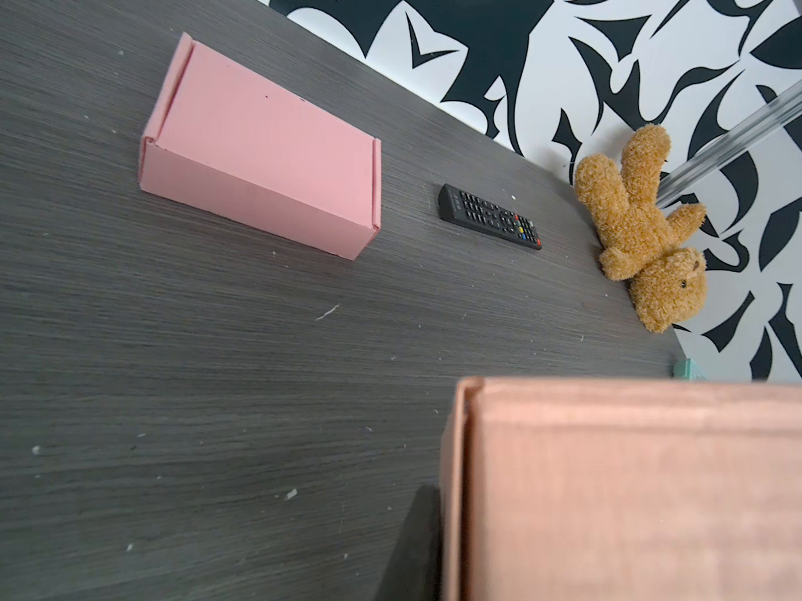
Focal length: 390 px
**Question:** Would the box @ [247, 154] have to move leftward in the picture to reach its centre?
**Answer:** no

**Question:** If this photo were flipped left to right, which half would the box @ [247, 154] appear in, left or right?
**Answer:** right

